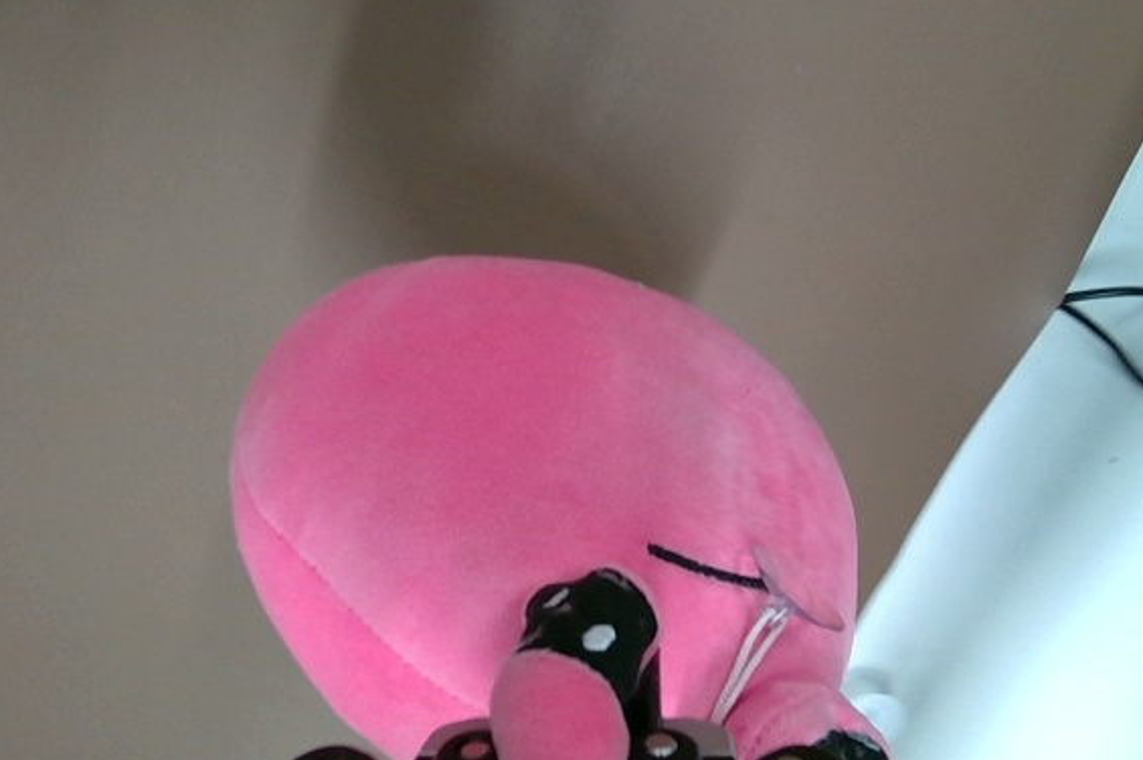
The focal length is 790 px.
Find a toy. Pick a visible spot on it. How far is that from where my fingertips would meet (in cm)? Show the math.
Where the fingertips would meet: pixel (592, 686), depth ≈ 16.4 cm
Toy: pixel (520, 478), depth ≈ 19.5 cm
Ahead = object depth − fingertip depth = 19.5 − 16.4 = 3.1 cm
Right of the fingertips ≈ -2.0 cm
Down from the fingertips ≈ -4.1 cm
Straight-line distance = √(ahead² + right² + down²) = √(3.1² + (-2.0)² + (-4.1)²) = 5.5 cm
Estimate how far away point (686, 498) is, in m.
0.192
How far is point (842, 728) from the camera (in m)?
0.152
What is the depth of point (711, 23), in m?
0.399
